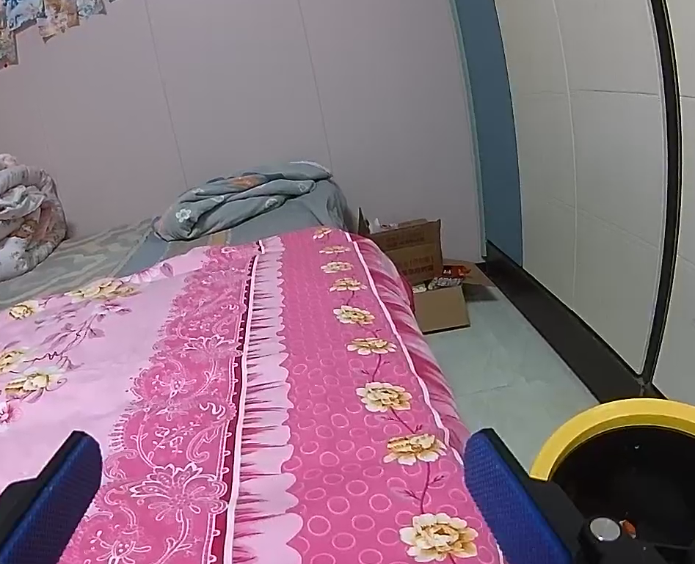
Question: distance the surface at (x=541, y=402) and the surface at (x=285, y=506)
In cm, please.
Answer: 110.6

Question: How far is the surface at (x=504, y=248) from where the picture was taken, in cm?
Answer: 172.9

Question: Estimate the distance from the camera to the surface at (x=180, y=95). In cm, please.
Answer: 162.0

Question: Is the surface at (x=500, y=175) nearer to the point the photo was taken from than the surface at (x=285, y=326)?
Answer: Nope

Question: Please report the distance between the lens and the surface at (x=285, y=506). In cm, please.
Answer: 28.7

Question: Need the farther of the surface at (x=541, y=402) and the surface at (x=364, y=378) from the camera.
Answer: surface at (x=541, y=402)

